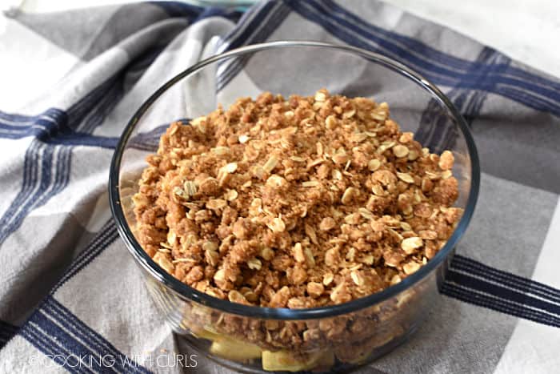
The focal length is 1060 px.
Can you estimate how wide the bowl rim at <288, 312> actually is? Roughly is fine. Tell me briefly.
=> Best guess: 18 centimetres.
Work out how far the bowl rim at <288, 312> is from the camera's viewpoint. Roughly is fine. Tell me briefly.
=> 51 centimetres from the camera.
